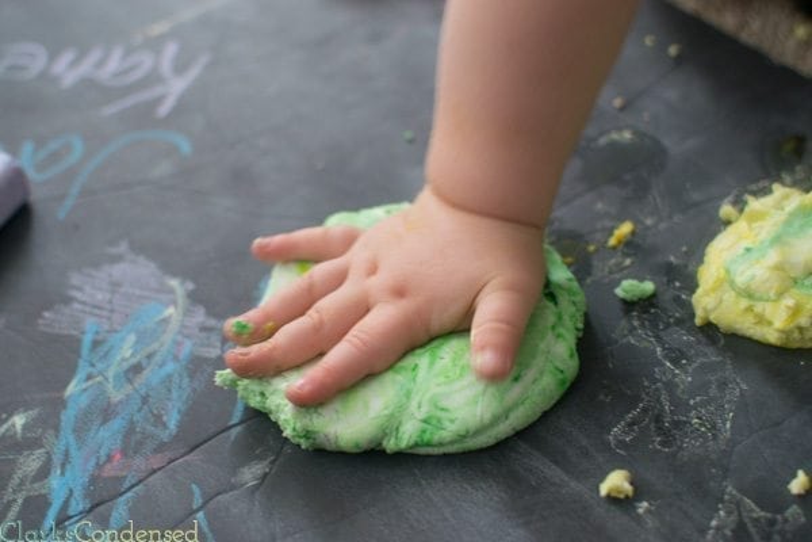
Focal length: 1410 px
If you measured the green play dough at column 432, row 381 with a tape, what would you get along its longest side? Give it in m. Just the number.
0.120

